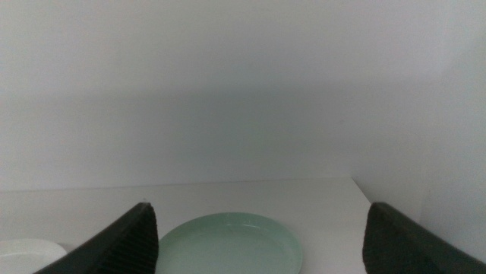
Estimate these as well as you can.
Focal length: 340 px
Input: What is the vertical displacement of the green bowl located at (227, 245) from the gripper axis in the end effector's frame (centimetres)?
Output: 22.9 cm down.
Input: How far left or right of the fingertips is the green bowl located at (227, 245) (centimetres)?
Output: 2.7 cm to the left.
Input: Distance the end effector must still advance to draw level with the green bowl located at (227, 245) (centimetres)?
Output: 29.3 cm.
